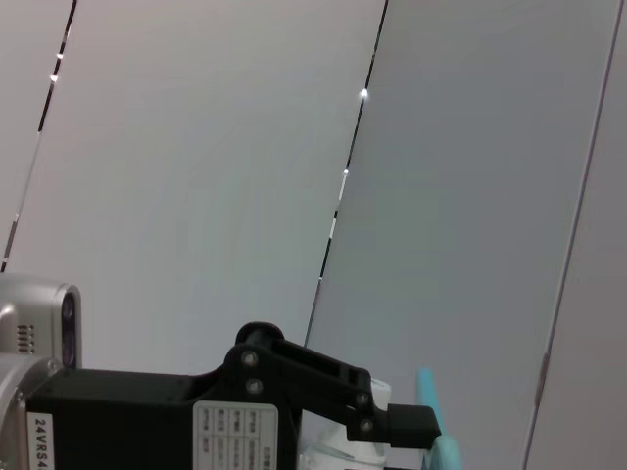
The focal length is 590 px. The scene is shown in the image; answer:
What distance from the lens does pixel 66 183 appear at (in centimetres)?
69.8

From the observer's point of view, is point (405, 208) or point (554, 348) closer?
point (554, 348)

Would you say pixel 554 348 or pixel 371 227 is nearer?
pixel 554 348

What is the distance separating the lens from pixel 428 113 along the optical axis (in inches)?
29.64

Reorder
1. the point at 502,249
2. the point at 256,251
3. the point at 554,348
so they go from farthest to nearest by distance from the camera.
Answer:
the point at 256,251
the point at 502,249
the point at 554,348

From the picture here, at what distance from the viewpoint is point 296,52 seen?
0.821 metres

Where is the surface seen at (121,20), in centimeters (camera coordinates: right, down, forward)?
(-23.5, -25.7, 71.2)

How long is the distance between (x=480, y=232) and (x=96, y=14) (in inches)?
19.88

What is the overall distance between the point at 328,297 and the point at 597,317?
0.414 m

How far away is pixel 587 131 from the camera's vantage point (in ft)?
1.800

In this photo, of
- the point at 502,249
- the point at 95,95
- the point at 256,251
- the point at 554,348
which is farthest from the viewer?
the point at 256,251

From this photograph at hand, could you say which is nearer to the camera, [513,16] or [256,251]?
[513,16]

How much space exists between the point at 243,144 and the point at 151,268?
0.664ft

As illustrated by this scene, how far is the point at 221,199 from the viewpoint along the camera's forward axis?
2.580ft

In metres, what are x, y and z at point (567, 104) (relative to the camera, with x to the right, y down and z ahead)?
(0.238, -0.127, 0.575)

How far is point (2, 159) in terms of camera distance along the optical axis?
665 millimetres

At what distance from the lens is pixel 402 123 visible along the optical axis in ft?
2.609

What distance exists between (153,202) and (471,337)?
41.5 cm

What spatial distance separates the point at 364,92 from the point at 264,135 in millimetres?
176

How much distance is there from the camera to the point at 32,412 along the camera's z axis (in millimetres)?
195

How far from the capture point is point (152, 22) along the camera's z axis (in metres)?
0.728

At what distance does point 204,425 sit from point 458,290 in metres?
0.485

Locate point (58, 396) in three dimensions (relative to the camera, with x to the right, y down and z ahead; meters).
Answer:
(-0.085, 0.052, 0.195)
